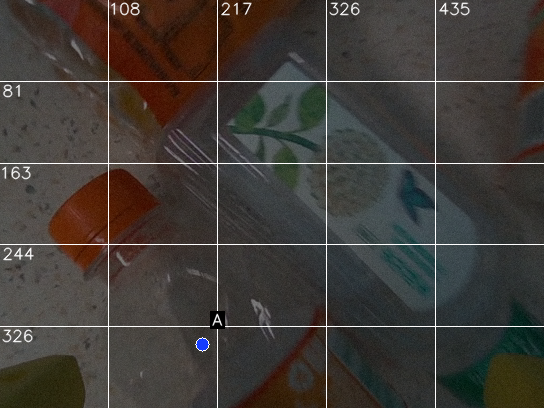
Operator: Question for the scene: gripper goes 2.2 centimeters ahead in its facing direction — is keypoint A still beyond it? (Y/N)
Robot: N
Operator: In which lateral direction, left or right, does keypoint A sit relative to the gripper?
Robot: left
